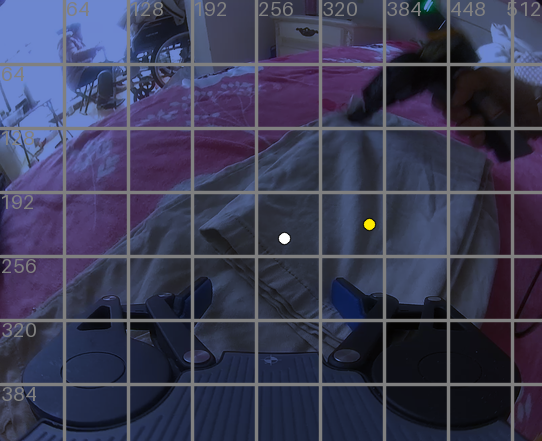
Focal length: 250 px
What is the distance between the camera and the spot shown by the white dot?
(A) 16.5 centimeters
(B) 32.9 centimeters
(A) 16.5 centimeters
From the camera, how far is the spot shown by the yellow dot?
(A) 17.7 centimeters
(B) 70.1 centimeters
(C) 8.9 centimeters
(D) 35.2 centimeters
(A) 17.7 centimeters
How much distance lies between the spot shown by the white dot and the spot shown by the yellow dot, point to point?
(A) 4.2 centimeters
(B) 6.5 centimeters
(B) 6.5 centimeters
